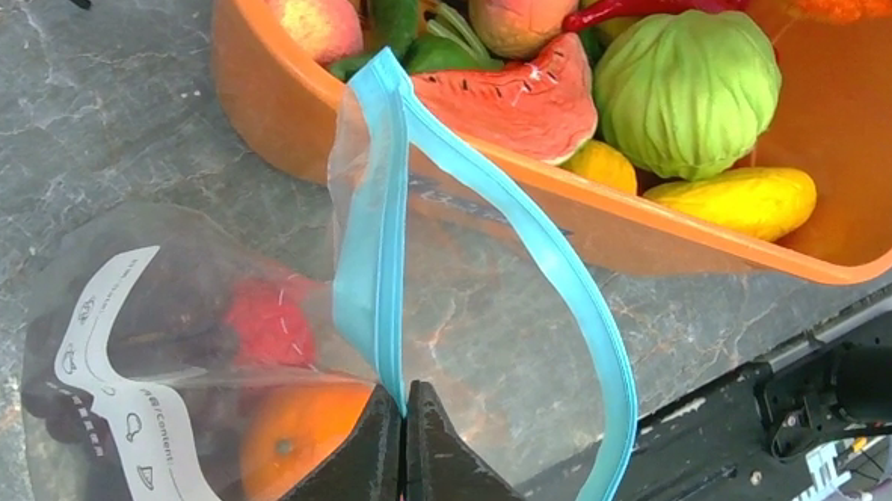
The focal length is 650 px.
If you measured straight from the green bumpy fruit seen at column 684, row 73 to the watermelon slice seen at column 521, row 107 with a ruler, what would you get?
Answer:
Roughly 82 millimetres.
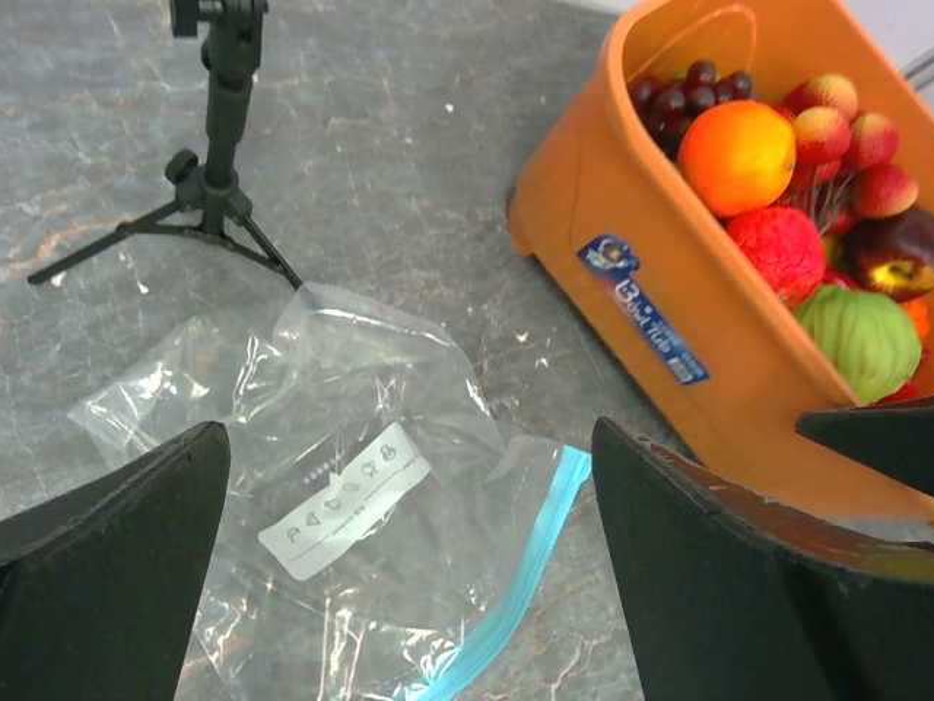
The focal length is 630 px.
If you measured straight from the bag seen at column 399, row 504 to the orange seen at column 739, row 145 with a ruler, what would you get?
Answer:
Roughly 317 millimetres.
